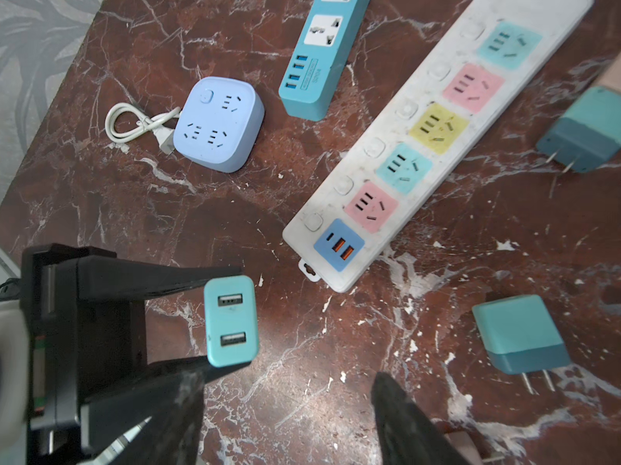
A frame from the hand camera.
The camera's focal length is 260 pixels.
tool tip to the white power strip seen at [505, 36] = 31 cm
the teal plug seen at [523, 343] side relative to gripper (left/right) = right
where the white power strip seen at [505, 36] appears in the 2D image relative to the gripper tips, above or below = above
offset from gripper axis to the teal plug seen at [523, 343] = right by 17 cm; down by 6 cm
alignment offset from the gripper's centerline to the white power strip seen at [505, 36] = right by 19 cm; up by 13 cm
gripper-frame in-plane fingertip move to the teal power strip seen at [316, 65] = right by 4 cm; up by 11 cm
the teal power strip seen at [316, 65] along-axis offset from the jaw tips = 26 cm
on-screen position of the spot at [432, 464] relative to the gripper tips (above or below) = below
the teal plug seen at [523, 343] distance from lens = 19 cm
